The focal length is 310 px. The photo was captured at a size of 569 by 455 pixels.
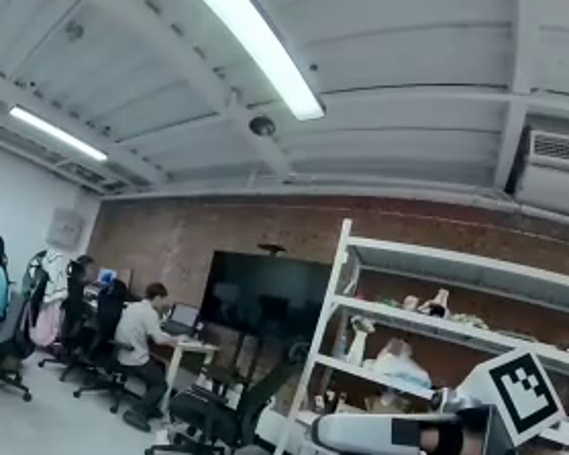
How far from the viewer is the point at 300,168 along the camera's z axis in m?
3.80

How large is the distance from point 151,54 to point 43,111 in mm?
1744

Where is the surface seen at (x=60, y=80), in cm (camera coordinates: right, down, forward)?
(-214.5, -167.3, 258.4)

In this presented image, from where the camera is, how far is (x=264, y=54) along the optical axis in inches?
69.33

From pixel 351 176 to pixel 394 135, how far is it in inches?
23.03

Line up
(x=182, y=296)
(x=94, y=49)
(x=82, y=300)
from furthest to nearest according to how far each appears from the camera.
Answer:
(x=182, y=296)
(x=82, y=300)
(x=94, y=49)

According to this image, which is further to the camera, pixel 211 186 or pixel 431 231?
pixel 211 186

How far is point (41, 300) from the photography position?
66.40 inches

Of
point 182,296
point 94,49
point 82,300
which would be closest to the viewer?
point 94,49

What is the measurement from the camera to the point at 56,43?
210.8 cm

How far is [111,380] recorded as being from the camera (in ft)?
8.06

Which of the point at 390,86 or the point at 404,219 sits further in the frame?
the point at 404,219

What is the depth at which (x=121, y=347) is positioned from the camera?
220.6cm

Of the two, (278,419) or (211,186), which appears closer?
(278,419)

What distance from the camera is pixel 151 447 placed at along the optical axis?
62.71 inches

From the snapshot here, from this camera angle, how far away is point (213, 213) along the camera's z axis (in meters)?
3.96

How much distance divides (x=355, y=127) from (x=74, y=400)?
350.6 centimetres

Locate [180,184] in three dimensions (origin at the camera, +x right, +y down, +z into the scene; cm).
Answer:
(-150.1, -68.1, 444.8)

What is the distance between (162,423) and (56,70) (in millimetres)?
3602

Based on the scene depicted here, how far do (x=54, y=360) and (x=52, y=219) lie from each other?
111.80 inches

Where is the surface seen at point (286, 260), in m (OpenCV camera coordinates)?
(0.023, 0.281, 2.736)

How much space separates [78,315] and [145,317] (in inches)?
32.39

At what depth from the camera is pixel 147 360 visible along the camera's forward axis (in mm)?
2302
